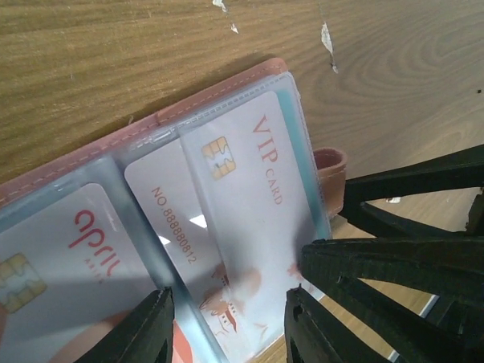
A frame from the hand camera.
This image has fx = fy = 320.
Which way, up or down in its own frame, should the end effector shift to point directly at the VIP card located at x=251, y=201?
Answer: up
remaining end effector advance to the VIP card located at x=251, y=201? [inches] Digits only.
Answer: 0.9
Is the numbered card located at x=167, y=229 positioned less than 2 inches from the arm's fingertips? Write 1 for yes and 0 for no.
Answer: 1
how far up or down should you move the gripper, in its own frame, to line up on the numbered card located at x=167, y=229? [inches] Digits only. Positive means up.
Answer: 1.0
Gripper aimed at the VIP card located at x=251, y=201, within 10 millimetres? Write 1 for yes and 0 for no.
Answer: 0
